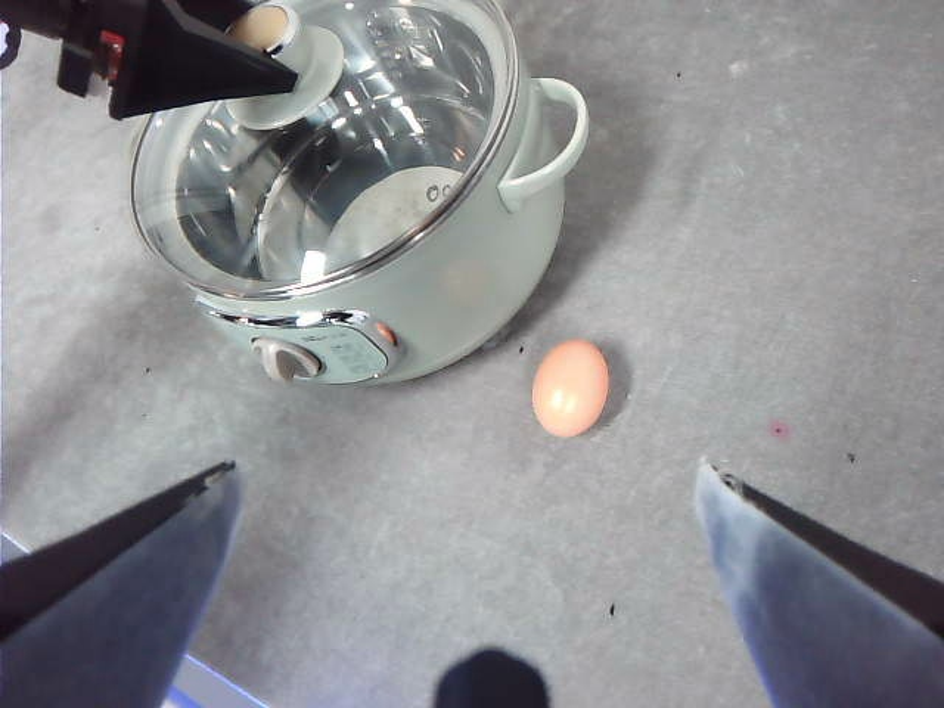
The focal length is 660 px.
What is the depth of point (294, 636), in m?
0.396
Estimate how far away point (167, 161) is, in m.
0.413
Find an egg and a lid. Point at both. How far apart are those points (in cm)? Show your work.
Egg: at (571, 379), depth: about 36.9 cm
Lid: at (270, 195), depth: about 46.2 cm
Difference across the image: about 23.2 cm
Depth difference = 46.2 - 36.9 = 9.3 cm
Total distance = sqrt(difference across the image^2 + depth difference^2) = sqrt(23.2^2 + 9.3^2) = 25.0 cm
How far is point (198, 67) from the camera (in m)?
0.306
